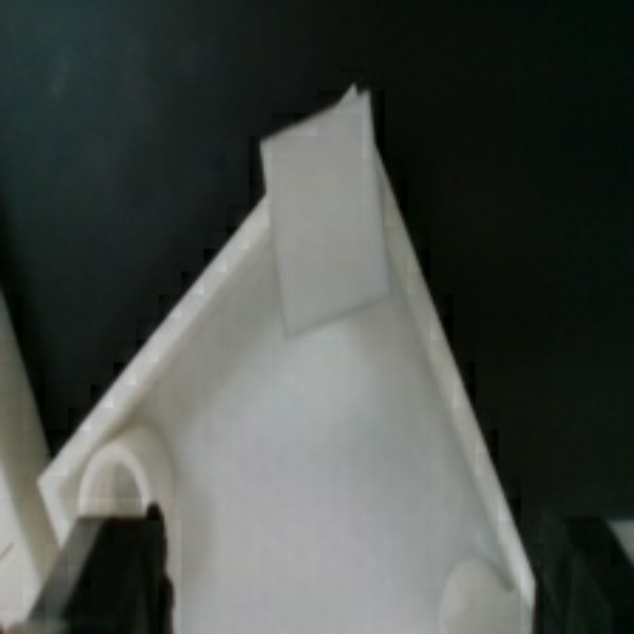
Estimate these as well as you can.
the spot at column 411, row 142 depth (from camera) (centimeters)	20.8
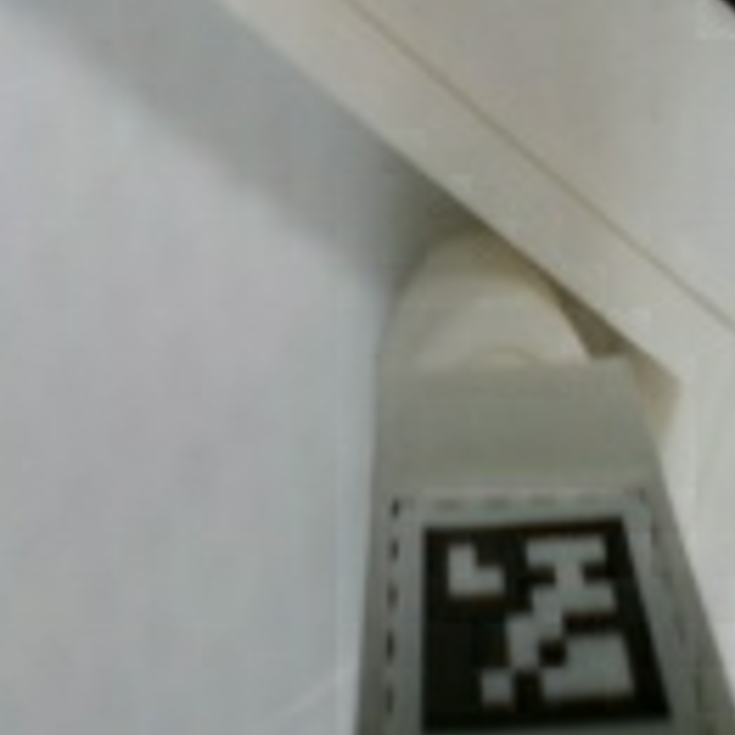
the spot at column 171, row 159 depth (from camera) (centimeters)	14.0
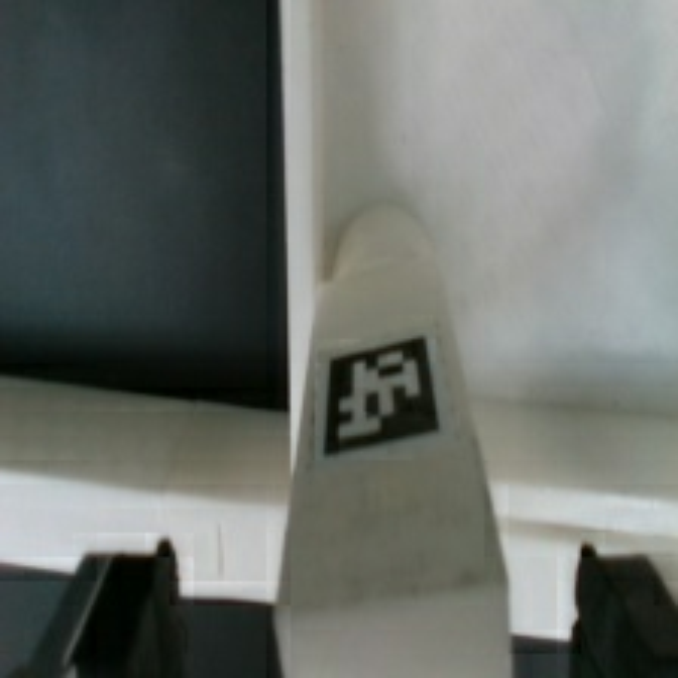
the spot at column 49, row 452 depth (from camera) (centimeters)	13.7
